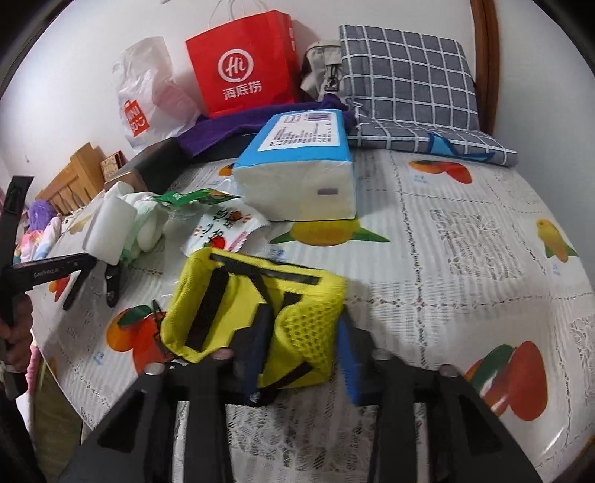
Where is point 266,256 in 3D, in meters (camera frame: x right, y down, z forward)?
(-0.026, 0.003, 0.165)

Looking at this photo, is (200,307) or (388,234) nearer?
(200,307)

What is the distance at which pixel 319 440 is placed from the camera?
80 mm

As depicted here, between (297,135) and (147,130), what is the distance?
1.625 ft

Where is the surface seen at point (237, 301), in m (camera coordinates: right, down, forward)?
(-0.037, 0.028, 0.125)

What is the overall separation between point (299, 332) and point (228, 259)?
6.4 centimetres

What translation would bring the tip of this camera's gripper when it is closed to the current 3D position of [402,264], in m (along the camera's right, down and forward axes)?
(0.066, -0.028, 0.013)

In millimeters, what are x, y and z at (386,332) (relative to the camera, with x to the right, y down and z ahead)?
(46, 44, 114)

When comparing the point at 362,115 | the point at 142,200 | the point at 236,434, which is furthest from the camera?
the point at 362,115

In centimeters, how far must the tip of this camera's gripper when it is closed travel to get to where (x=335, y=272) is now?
3.6

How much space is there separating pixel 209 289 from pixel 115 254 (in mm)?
97

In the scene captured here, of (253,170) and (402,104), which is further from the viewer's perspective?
(402,104)

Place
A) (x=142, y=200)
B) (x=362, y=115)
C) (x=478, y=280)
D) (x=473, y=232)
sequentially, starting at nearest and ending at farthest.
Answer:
1. (x=478, y=280)
2. (x=473, y=232)
3. (x=142, y=200)
4. (x=362, y=115)

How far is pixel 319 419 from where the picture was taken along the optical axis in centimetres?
8.7

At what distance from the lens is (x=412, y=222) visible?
0.559 feet

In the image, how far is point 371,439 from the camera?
7.6 centimetres

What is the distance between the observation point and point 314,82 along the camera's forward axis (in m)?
0.394

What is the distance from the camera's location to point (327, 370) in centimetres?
9.8

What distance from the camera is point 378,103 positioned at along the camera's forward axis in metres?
0.326

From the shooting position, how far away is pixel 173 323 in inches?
4.21

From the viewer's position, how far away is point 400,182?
211mm

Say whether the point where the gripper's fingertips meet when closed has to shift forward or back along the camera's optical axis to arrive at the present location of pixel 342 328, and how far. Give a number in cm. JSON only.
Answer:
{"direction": "back", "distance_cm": 3.1}

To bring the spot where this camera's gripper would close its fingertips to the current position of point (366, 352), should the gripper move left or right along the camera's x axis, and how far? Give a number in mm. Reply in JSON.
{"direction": "right", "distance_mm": 23}

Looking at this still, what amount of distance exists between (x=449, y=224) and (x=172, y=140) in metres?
0.386

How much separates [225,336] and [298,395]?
0.050 meters

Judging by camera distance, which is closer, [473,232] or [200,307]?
[200,307]
